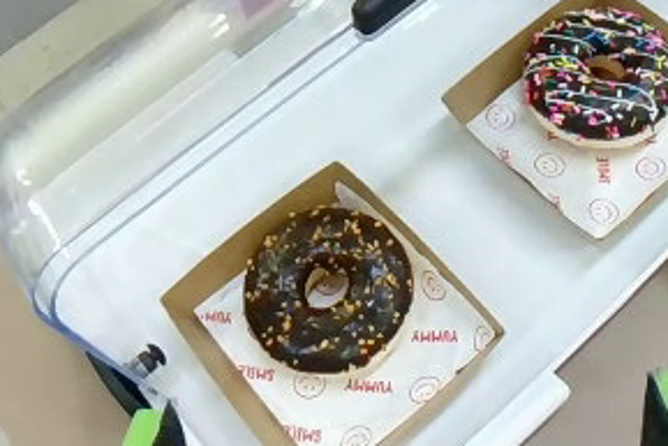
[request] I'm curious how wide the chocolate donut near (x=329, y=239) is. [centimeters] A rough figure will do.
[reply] I'd put it at 9 cm.
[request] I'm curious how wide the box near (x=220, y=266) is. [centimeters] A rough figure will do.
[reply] I'd put it at 14 cm.
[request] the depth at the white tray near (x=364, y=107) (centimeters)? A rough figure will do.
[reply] Depth: 53 cm.
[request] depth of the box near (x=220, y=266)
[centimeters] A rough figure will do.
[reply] Around 46 cm.
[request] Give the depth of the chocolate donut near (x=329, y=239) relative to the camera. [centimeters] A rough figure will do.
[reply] Close to 44 cm.
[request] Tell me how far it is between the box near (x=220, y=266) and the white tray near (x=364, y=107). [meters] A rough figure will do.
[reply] The distance is about 0.14 m.
